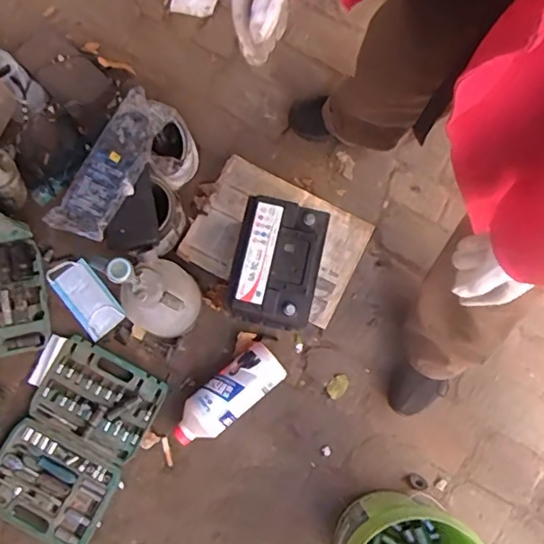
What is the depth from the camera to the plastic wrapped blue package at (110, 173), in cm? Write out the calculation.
Edges: (143, 89), (50, 227)
Physical span across the line of sight ≈ 32.2 cm
Span in pixels = sqrt((143 - 50)^2 + (227 - 89)^2) = 166 px
Focal length ≈ 540 px
Distance from the camera = focal length * physical span / span in pixels = 540 * 32.2 / 166 = 104.7 cm
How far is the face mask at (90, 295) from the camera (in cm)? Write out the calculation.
Edges: (59, 262), (111, 330)
Physical span across the line of sight ≈ 19.0 cm
Span in pixels = sqrt((111 - 59)^2 + (330 - 262)^2) = 86 px
Distance from the camera = focal length * physical span / span in pixels = 540 * 19.0 / 86 = 119.3 cm
